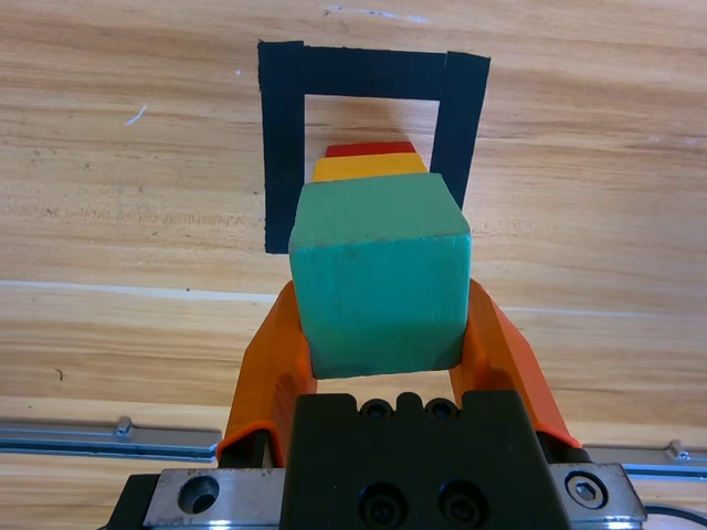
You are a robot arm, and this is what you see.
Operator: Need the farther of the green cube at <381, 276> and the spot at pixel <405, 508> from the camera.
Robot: The green cube at <381, 276>.
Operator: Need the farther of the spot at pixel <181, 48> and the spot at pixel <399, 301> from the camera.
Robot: The spot at pixel <181, 48>.
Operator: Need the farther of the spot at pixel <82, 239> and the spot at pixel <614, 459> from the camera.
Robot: The spot at pixel <614, 459>.
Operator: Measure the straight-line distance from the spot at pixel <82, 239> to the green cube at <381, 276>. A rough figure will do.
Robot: 20 centimetres.
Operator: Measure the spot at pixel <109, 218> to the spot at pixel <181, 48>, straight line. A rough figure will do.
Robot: 10 centimetres.
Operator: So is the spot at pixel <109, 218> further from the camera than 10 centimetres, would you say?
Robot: Yep.
